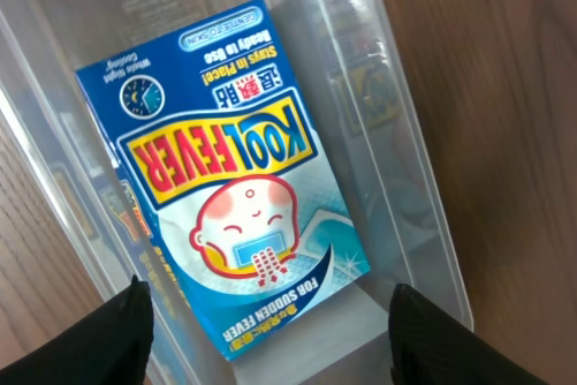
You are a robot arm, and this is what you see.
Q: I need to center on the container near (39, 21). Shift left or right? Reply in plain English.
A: To line up with the container near (39, 21), the gripper must shift left.
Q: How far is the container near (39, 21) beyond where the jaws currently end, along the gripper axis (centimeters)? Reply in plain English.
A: Only counting the approach direction, the container near (39, 21) is forward of the fingertip plane by 13.6 cm.
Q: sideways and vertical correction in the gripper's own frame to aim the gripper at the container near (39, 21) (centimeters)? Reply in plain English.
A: To line the gripper up with the container near (39, 21) in its own frame, it should move 12.1 cm left and 6.4 cm up.
